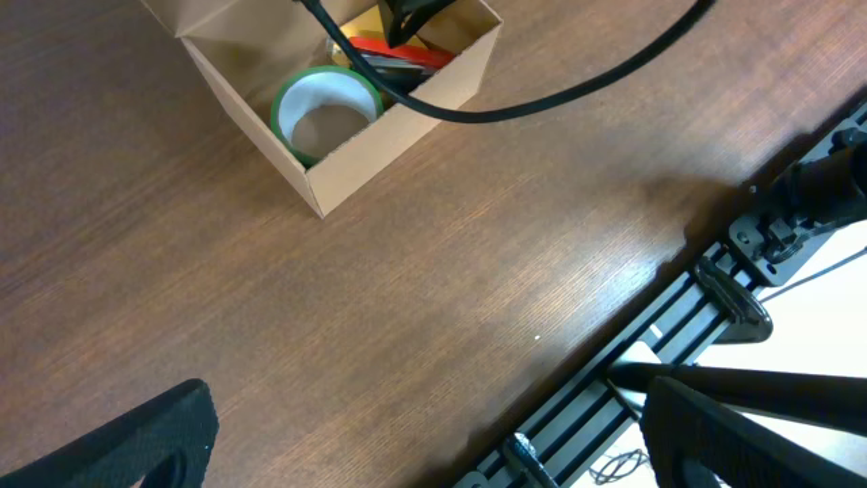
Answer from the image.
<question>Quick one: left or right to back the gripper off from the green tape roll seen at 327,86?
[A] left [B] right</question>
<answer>B</answer>
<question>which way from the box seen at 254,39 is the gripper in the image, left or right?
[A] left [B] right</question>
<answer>B</answer>
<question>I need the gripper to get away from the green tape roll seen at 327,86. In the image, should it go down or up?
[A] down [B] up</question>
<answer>A</answer>
